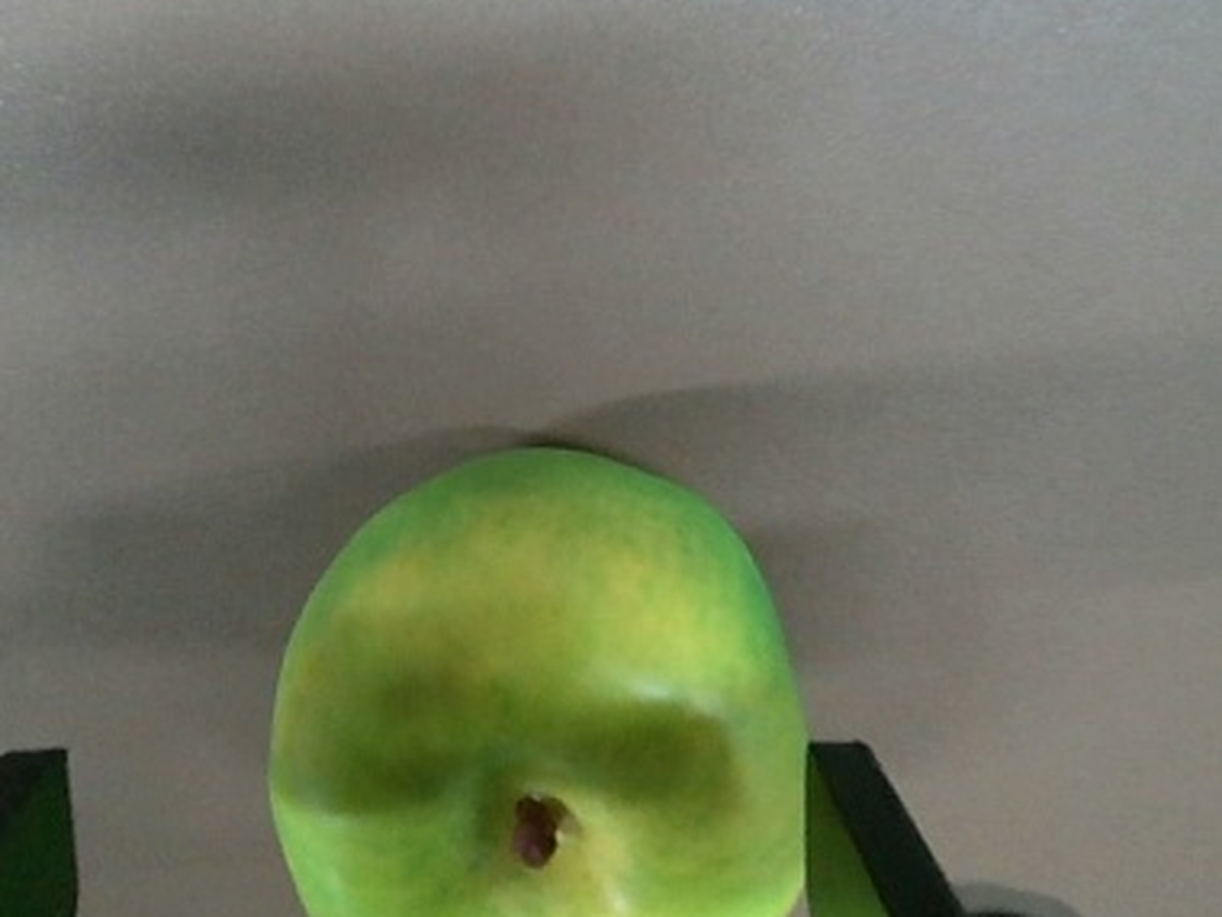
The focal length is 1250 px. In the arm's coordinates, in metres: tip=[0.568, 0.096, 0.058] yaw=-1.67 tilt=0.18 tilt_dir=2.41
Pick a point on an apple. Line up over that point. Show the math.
Apple: at (538, 728)
Going straight down, the gripper lands at: (439, 770)
Offset right in the image ≈ 0.014 m
Offset up in the image ≈ 0.010 m
Image right, in the arm's axes = (cos(yaw), sin(yaw)) = (cos(-1.67), sin(-1.67)) = (-0.099, -0.995)
Image up, in the arm's axes = (-sin(yaw), cos(yaw)) = (0.995, -0.099)
Move = offset right × image right + offset up × image up = 0.014 × (-0.099, -0.995) + 0.010 × (0.995, -0.099) = (0.009, -0.015) m
Target = tip + move = (0.568, 0.096) + (0.009, -0.015) = (0.577, 0.081) m
Distance to move = √(0.009² + (-0.015)²) = 0.017 m
Lined up already (within 0.02 m)? 0.017 < 0.02, so yes
